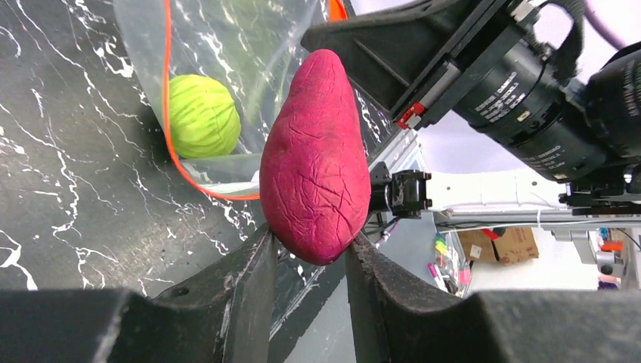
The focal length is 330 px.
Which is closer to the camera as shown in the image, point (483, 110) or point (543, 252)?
point (483, 110)

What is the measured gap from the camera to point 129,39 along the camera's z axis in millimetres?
375

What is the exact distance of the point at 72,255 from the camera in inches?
12.61

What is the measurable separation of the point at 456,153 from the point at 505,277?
2.417m

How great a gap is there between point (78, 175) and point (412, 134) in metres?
0.736

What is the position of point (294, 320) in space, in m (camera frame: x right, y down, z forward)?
(-0.032, 0.214, 0.513)

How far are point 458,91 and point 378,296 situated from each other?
6.52 inches

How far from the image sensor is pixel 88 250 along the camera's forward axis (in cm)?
33.0

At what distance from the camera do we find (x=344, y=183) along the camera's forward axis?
0.118 meters

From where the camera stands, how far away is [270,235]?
120 mm

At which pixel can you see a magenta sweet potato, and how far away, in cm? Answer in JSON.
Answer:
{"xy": [316, 162], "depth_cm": 11.7}

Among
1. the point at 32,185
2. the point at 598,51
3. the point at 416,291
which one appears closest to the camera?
the point at 416,291

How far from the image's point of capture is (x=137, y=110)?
1.235 feet

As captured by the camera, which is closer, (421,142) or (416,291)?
(416,291)

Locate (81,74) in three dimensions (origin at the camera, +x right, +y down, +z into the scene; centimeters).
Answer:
(-24.5, -11.6, 33.9)

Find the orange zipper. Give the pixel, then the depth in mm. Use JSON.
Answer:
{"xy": [168, 113], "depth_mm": 333}

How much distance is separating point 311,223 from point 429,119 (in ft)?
0.430

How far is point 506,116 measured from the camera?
0.204 m

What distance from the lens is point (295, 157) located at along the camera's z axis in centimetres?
12.0
